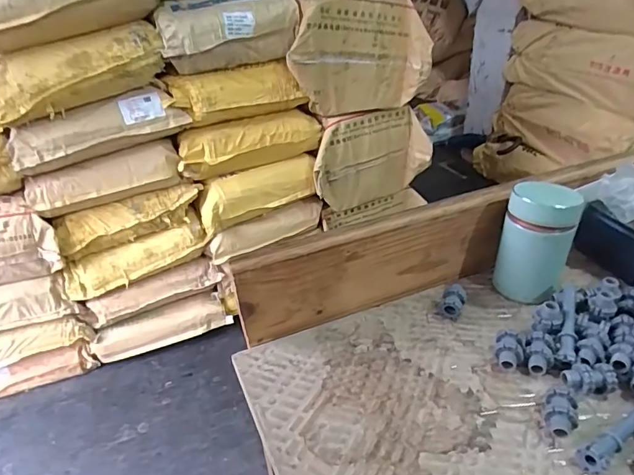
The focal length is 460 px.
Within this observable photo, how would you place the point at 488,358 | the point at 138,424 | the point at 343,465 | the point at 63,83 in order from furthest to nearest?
the point at 138,424
the point at 63,83
the point at 488,358
the point at 343,465

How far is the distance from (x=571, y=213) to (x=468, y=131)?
6.720ft

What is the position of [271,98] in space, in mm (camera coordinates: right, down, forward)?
(-126, -381, 1272)

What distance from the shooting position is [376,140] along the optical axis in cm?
147.0

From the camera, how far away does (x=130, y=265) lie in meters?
1.31

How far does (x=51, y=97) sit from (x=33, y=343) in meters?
0.68

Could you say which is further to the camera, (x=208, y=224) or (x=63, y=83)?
(x=208, y=224)

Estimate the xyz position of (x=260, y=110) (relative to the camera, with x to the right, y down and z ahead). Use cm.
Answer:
(-16.0, -36.0, 131.3)

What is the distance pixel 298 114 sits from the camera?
1.38m

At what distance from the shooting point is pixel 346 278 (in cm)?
46.2

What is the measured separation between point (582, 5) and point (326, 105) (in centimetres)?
113.6

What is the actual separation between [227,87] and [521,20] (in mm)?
1374

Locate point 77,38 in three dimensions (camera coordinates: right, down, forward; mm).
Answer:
(-535, -446, 1032)

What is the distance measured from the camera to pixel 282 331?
1.524ft

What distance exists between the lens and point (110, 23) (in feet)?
3.54

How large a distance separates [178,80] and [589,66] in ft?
4.77

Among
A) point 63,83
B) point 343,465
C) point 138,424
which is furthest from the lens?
point 138,424

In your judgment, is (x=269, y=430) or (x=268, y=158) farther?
(x=268, y=158)

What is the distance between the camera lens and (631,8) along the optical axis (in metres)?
1.60

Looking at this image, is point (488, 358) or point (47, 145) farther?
point (47, 145)

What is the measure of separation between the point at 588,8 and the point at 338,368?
6.174 ft

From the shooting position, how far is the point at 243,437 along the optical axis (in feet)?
3.91

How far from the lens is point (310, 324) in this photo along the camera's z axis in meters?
0.47
